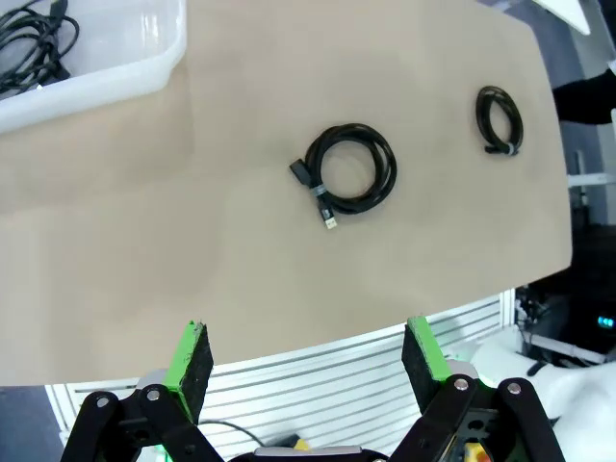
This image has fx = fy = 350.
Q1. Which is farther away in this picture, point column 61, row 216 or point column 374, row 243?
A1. Point column 374, row 243

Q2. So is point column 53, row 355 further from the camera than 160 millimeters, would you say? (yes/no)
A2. Yes

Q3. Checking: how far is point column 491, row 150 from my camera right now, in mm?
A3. Around 546 millimeters

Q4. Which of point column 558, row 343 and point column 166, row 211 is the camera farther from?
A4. Point column 558, row 343

